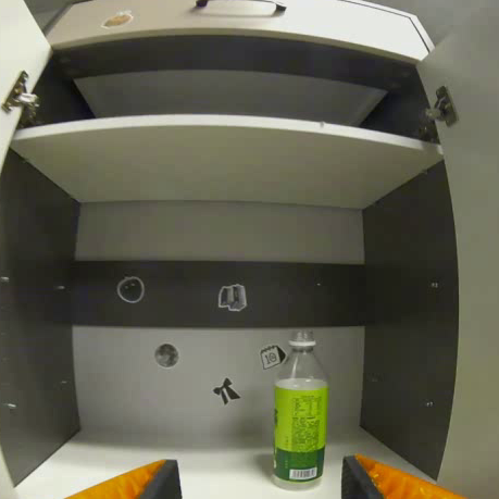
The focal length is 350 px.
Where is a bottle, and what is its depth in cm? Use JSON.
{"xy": [302, 385], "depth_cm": 35.9}
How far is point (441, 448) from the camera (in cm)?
32.0
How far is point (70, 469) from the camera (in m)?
0.360
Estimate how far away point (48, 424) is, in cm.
38.7
